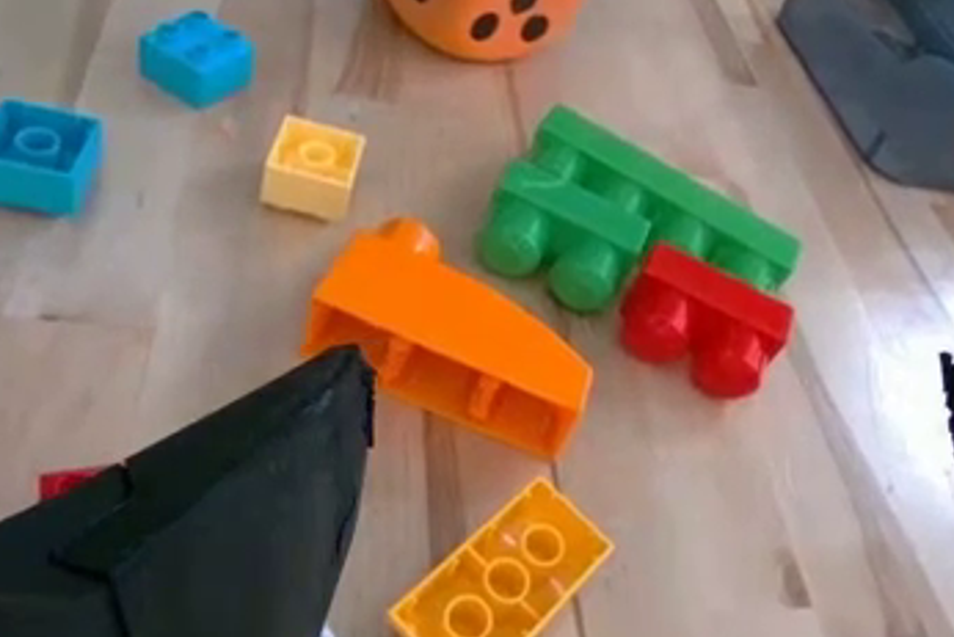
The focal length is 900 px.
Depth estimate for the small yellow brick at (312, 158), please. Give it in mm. 348
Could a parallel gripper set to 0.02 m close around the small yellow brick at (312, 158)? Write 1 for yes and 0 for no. 0
